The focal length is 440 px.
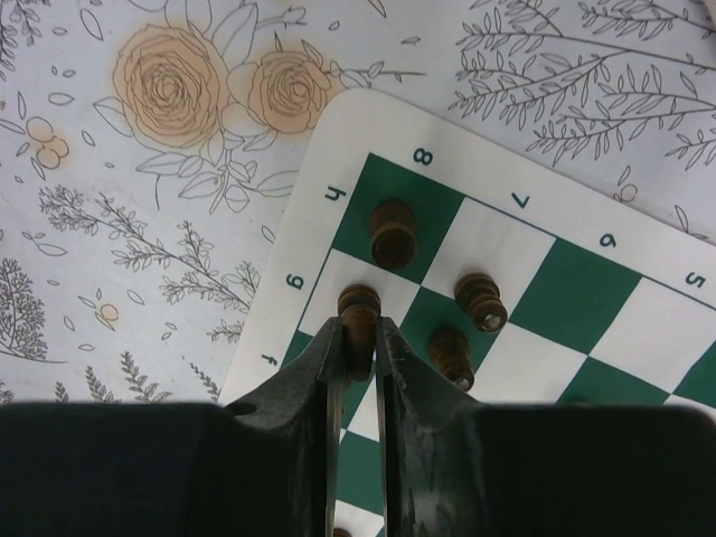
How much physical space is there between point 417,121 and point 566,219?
2.51 inches

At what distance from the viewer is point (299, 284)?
0.555ft

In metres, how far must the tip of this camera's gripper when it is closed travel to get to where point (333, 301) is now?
0.025

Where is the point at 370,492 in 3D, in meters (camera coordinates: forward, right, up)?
(0.202, 0.004, -0.102)

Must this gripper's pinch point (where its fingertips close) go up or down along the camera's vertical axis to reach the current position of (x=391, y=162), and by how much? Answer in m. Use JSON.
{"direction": "up", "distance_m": 0.058}

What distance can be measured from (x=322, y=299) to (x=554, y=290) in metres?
0.088

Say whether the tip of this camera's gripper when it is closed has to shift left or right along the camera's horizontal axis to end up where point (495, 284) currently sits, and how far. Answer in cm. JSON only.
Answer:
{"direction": "right", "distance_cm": 5.0}

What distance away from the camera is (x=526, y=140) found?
14.8cm

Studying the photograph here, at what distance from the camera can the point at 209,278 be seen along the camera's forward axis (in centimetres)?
17.1

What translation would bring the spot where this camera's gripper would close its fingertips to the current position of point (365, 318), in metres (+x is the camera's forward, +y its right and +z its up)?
(0.004, 0.003, 0.004)

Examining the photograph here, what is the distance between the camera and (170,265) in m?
0.170

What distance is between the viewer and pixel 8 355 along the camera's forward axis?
188mm

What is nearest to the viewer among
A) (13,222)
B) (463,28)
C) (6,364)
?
(463,28)

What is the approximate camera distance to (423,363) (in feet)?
0.335

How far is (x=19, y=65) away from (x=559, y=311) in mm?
212

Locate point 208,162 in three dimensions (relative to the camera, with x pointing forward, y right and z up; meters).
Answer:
(0.156, -0.055, 0.039)

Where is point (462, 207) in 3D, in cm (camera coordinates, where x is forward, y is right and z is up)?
(15.6, 3.6, 2.3)

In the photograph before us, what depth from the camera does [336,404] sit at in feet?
0.367

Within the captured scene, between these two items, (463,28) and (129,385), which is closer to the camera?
(463,28)

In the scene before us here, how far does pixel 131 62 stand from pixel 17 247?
8.8 cm

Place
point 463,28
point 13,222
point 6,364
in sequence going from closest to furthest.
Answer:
point 463,28
point 13,222
point 6,364

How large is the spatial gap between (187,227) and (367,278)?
7.0 cm

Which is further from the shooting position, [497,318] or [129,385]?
[129,385]

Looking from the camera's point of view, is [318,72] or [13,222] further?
[13,222]

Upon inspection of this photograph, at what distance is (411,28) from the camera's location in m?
0.139

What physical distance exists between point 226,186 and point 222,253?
26 millimetres

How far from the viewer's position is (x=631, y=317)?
16.7 centimetres
